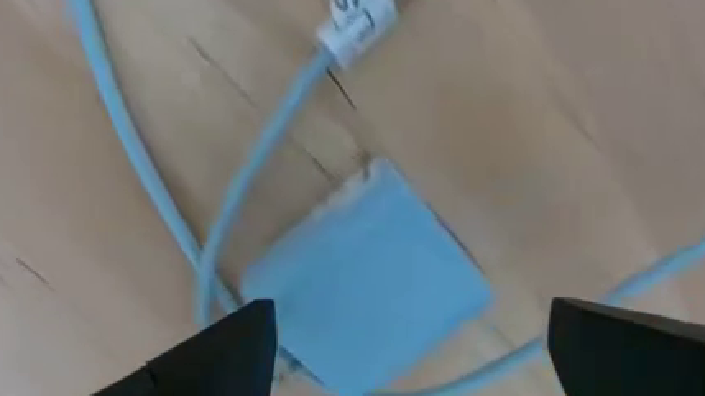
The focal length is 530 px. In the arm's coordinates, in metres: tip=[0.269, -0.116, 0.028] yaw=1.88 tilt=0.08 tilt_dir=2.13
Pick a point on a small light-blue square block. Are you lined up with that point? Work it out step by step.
Small light-blue square block: at (367, 285)
Where the gripper would land: (396, 265)
Offset right in the picture ≈ -0.007 m
Offset up in the picture ≈ -0.005 m
Picture right, in the arm's axes = (cos(yaw), sin(yaw)) = (cos(1.88), sin(1.88)) = (-0.304, 0.953)
Picture up, in the arm's axes = (-sin(yaw), cos(yaw)) = (-0.953, -0.304)
Move = offset right × picture right + offset up × picture up = -0.007 × (-0.304, 0.953) + (-0.005) × (-0.953, -0.304) = (0.007, -0.005) m
Goal = tip + move = (0.269, -0.116) + (0.007, -0.005) = (0.276, -0.121) m
Distance to move = √(0.007² + (-0.005)²) = 0.009 m
Lined up (within 0.02 m)? 0.009 < 0.02, so yes
